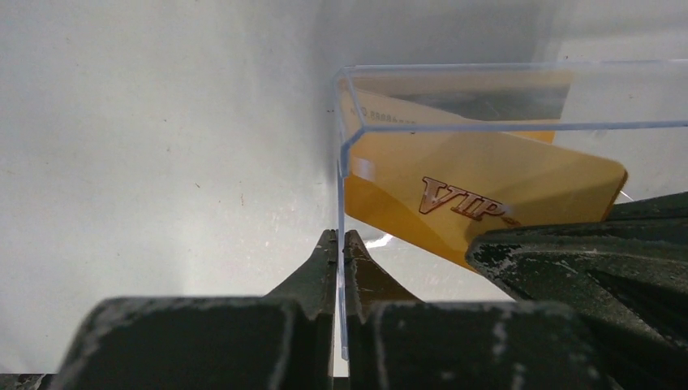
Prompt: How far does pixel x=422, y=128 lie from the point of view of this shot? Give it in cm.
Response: 11.5 cm.

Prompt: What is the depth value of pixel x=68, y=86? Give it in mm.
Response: Pixel x=68, y=86 sits about 121 mm away.

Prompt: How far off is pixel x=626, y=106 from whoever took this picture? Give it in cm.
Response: Roughly 16.1 cm.

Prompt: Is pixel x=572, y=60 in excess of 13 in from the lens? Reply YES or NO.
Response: NO

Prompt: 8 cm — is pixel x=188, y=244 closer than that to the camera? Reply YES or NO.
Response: NO

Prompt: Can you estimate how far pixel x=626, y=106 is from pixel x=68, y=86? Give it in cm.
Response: The distance is about 23.1 cm.

